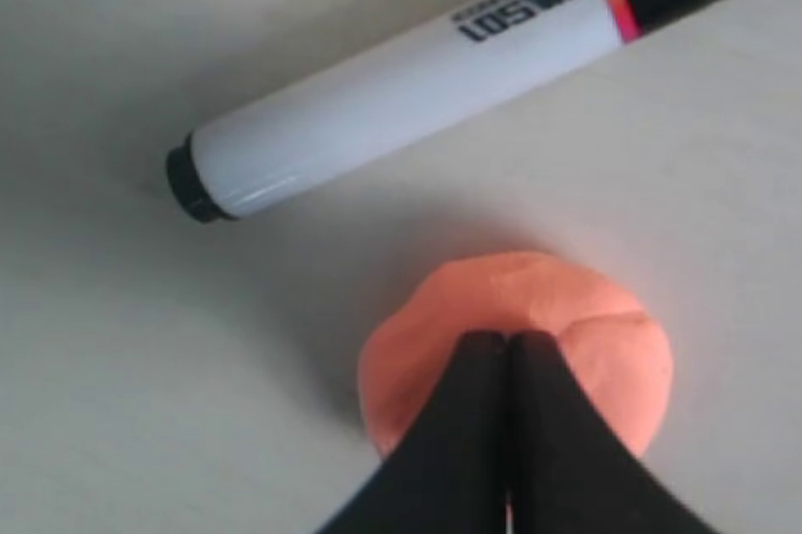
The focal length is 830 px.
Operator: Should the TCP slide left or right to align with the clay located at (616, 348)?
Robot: right
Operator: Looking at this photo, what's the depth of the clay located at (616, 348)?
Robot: 123 millimetres
